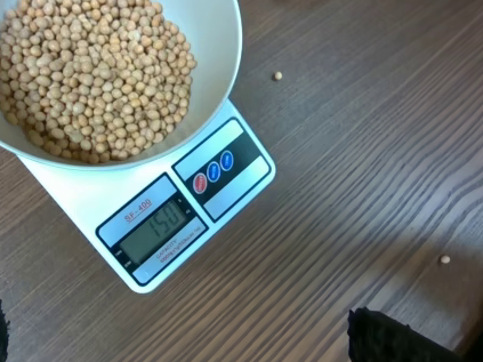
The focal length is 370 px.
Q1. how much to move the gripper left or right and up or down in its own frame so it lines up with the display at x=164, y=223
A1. Left by 1.6 cm, down by 6.8 cm.

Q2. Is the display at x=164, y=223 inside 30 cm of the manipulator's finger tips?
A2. Yes.

